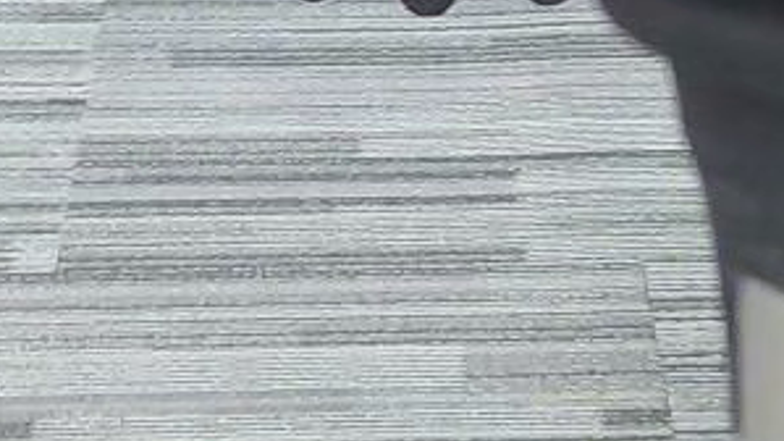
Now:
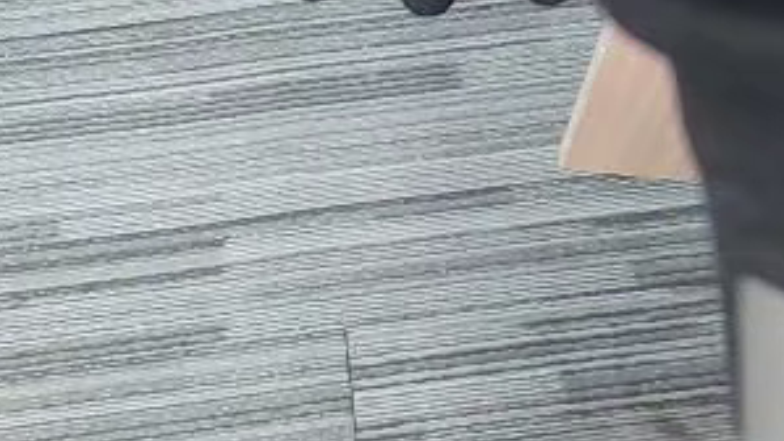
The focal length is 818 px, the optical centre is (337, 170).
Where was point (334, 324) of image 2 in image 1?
[629, 258]
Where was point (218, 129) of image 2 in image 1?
[503, 72]
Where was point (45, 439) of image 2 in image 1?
[364, 332]
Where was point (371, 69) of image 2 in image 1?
hidden
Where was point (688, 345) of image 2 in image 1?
out of view
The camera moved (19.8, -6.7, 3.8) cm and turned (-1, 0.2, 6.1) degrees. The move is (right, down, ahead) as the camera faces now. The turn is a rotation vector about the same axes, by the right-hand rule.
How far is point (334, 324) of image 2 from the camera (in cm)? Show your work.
Same point in image 1: (629, 258)
Lens distortion: small
Without the rotation = (629, 258) rotated by (1, -0.2, -6.1) degrees = (632, 212)
Parallax in x = 632 − 334 = 298 px
Pixels from centre = 632 − 337 = 295 px
Depth = (focal length × move right − pixels from centre × move ahead) / parallax = (818 × 19.8 − 295 × 3.8) / 298 = (16196.4 − 1121) / 298 = 15075.4 / 298 = 50.6 cm
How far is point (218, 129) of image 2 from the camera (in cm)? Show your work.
Same point in image 1: (503, 72)
Lens distortion: small
Without the rotation = (503, 72) rotated by (1, -0.2, -6.1) degrees = (488, 41)
Parallax in x = 488 − 218 = 270 px
Pixels from centre = 488 − 337 = 151 px
Depth = (focal length × move right − pixels from centre × move ahead) / parallax = (818 × 19.8 − 151 × 3.8) / 270 = (16196.4 − 573.8) / 270 = 15622.6 / 270 = 57.9 cm
